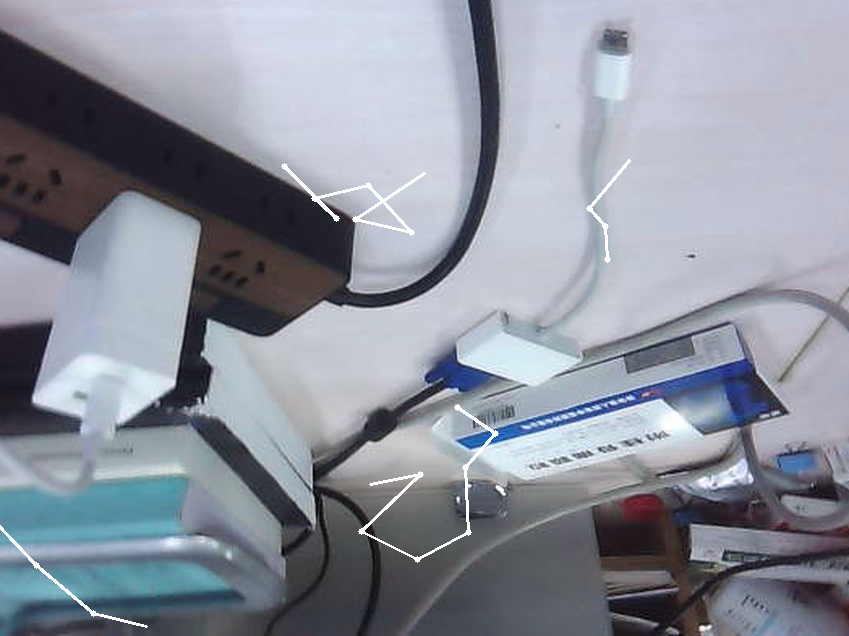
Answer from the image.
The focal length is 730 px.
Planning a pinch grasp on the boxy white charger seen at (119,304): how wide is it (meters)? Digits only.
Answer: 0.048
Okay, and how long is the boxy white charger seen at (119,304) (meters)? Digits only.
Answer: 0.083
